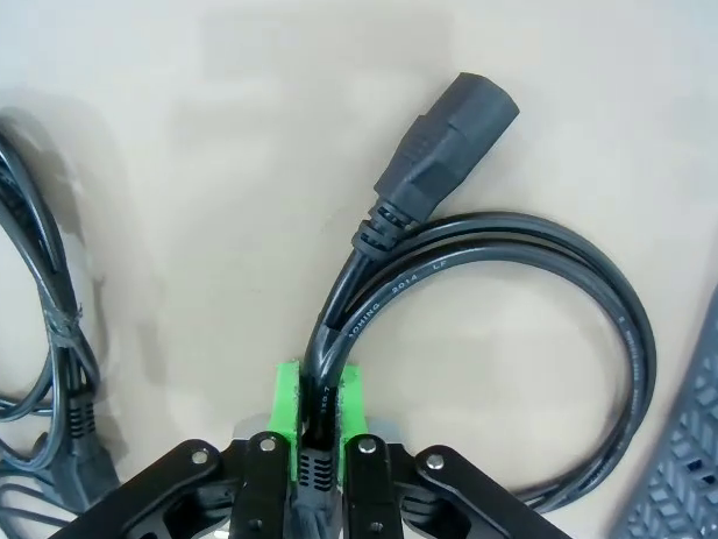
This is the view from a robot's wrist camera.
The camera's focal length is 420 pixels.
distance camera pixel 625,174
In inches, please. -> 5.2 in
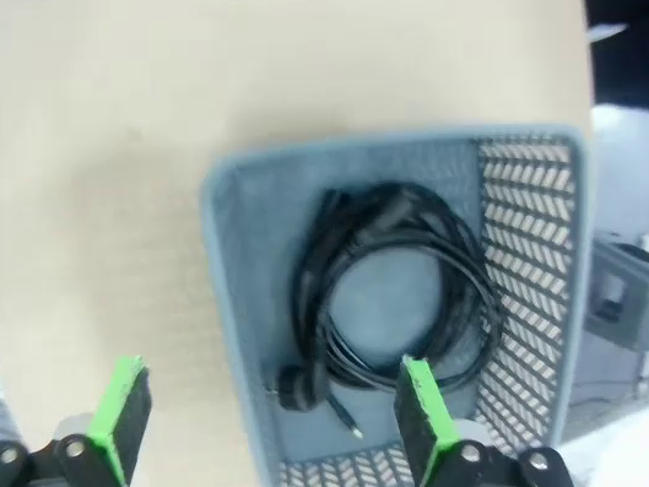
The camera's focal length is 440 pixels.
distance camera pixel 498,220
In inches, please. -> 13.3 in
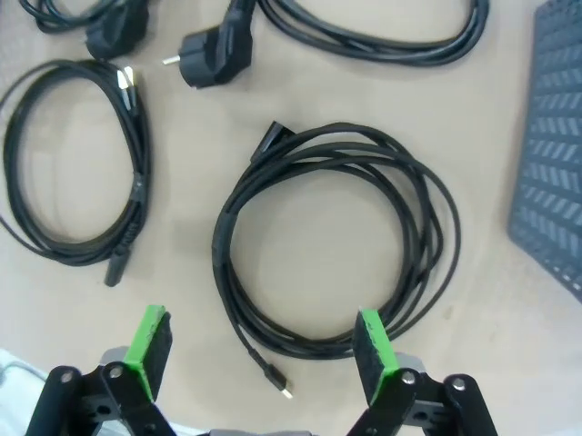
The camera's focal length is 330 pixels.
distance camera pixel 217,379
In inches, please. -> 10.7 in
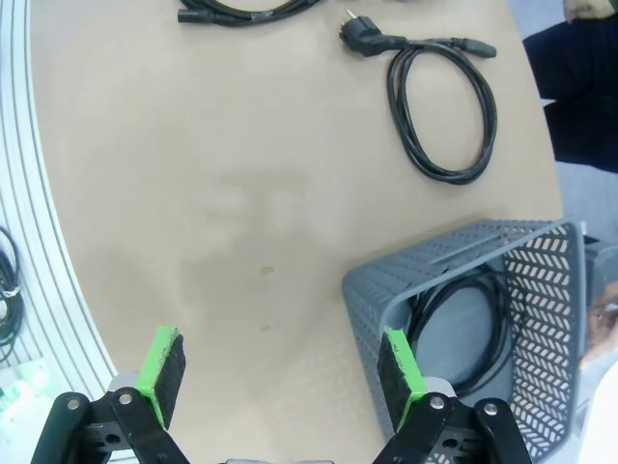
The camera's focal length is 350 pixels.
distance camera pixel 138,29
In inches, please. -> 11.1 in
